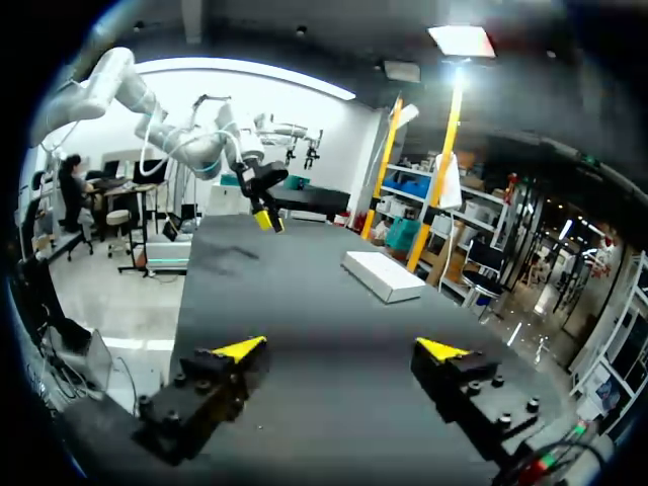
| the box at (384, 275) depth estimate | 20.8 in |
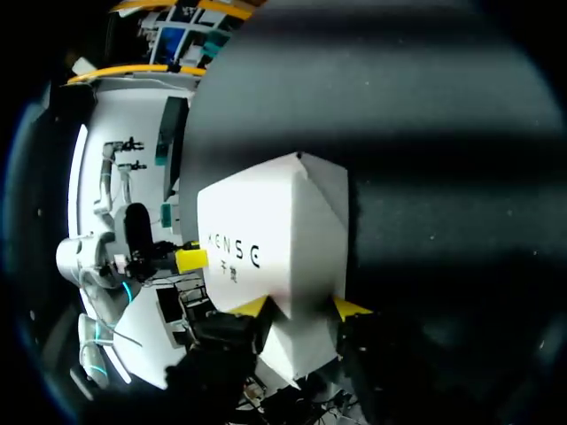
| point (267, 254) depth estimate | 4.1 in |
